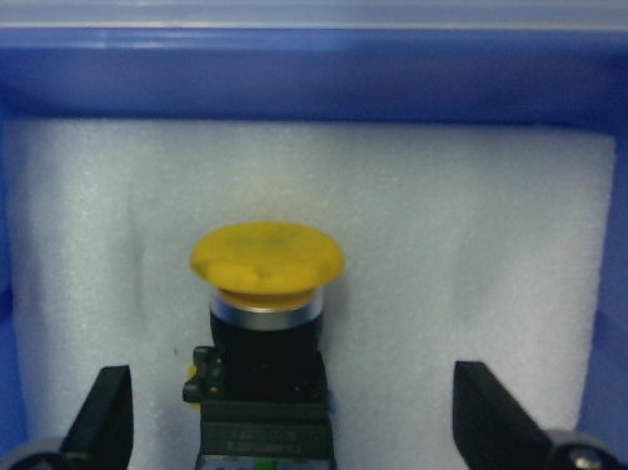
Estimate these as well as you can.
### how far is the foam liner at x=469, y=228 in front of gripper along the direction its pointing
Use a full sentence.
To be level with the foam liner at x=469, y=228, the gripper must still advance 0.9 cm.

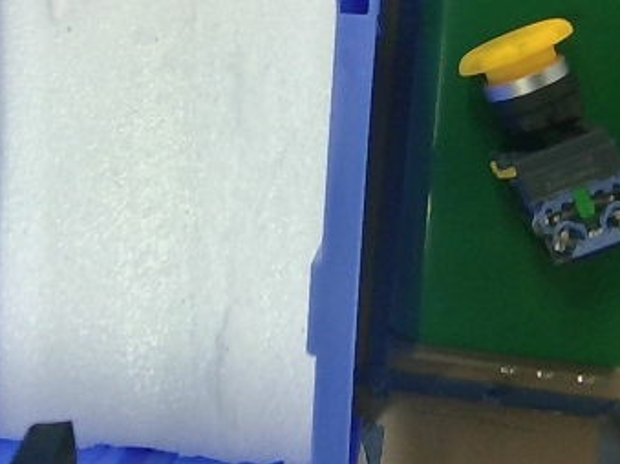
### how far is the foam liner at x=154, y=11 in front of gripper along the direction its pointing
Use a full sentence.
To be level with the foam liner at x=154, y=11, the gripper must still advance 21.5 cm.

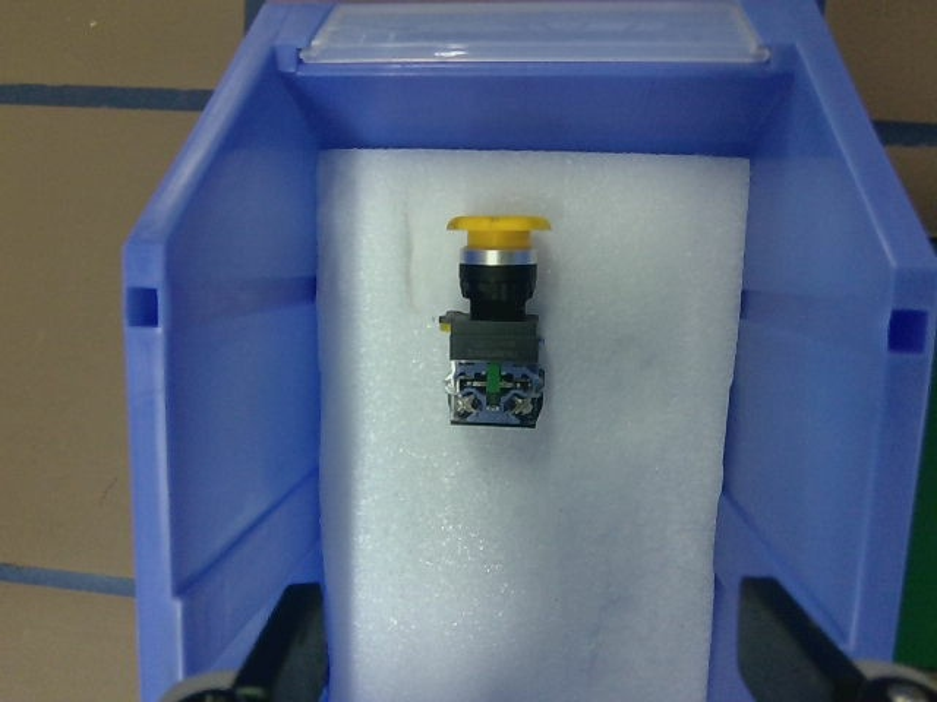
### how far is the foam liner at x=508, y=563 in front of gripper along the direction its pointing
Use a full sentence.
To be level with the foam liner at x=508, y=563, the gripper must still advance 12.3 cm.

